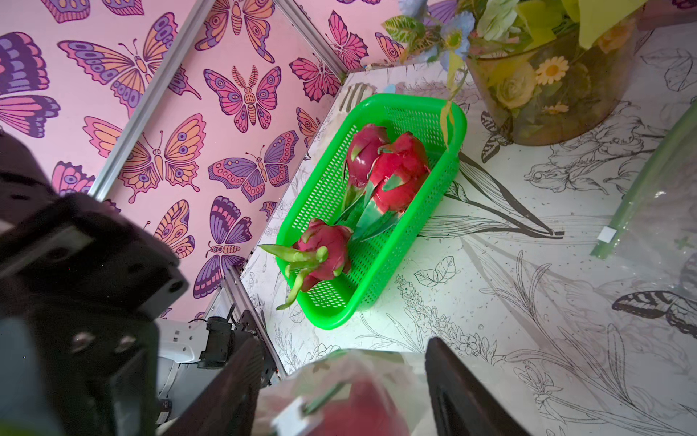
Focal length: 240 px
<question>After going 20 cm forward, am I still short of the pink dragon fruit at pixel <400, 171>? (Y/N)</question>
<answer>Y</answer>
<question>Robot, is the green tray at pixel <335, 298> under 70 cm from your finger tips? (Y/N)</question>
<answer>Y</answer>
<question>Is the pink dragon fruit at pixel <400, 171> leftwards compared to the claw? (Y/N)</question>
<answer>N</answer>
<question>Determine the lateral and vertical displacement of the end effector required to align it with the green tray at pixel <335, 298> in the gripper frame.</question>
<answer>left: 1.6 cm and down: 24.0 cm</answer>
